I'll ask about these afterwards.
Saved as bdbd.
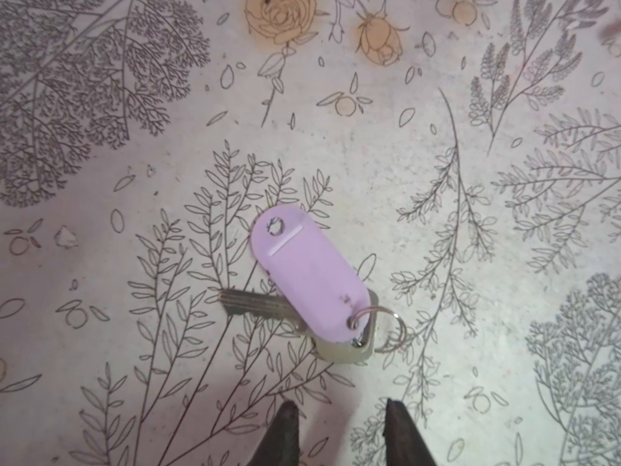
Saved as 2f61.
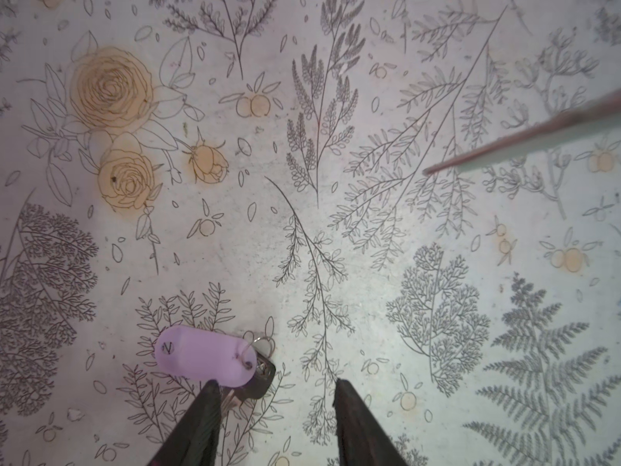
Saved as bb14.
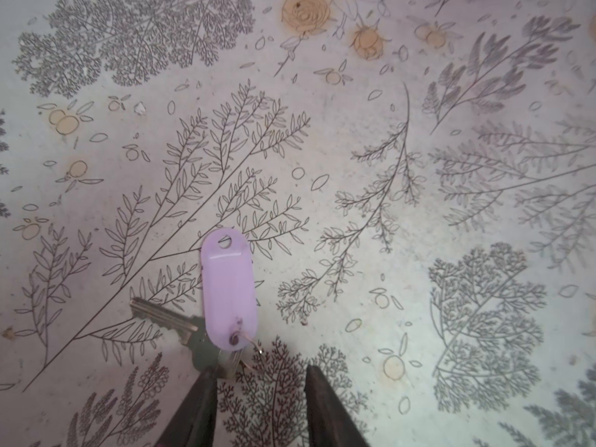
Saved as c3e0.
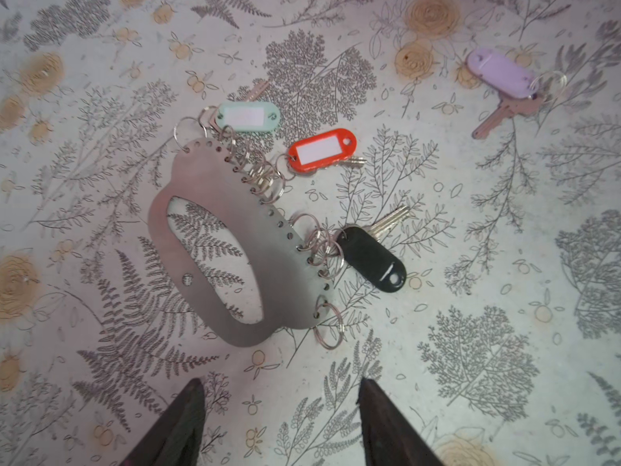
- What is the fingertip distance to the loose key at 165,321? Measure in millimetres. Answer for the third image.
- 47 millimetres.
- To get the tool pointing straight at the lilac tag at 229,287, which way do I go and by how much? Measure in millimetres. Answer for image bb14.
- Left: 14 millimetres / up: 18 millimetres.
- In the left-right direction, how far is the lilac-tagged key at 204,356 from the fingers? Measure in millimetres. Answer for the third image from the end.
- Left: 36 millimetres.
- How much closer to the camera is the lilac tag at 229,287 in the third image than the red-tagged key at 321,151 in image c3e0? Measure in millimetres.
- 74 millimetres.
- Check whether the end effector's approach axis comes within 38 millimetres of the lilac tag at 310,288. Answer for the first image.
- Yes.
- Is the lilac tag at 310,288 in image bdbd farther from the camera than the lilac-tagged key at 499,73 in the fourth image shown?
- No.
